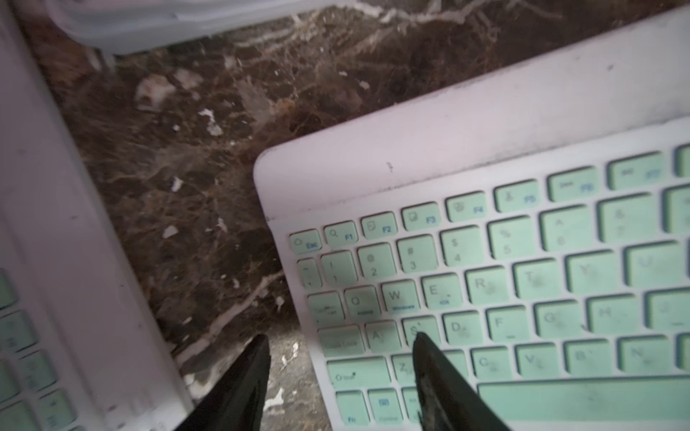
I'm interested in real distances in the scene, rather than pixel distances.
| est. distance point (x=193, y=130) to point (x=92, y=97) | 0.039 m |
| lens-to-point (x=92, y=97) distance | 0.100 m |
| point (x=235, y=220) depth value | 0.115 m |
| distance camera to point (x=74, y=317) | 0.096 m |
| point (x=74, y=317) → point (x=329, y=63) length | 0.152 m |
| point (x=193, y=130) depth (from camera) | 0.110 m |
